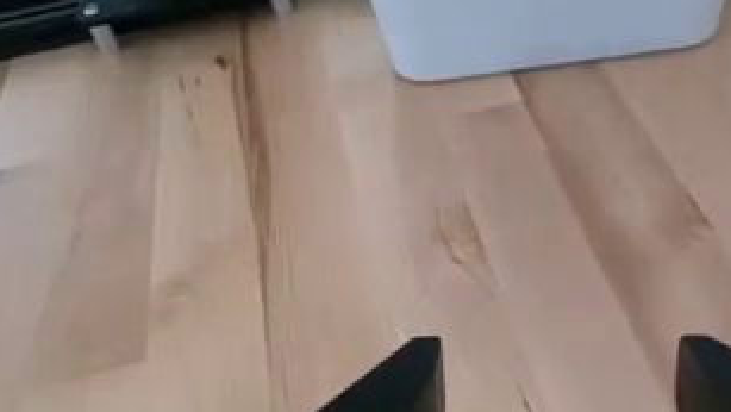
Relative to the camera, the point at column 284, row 394 sits at a depth of 28.6 centimeters.
Looking at the point at column 417, row 360 and the point at column 670, row 13, the one further back is the point at column 670, row 13.
The actual distance between the point at column 417, row 360 and the point at column 670, row 13 is close to 33.3 centimeters.
The picture puts the point at column 686, row 182 at a depth of 32.1 centimeters.
The segment joining the point at column 48, row 132 and the point at column 686, row 182 has a length of 33.2 centimeters.
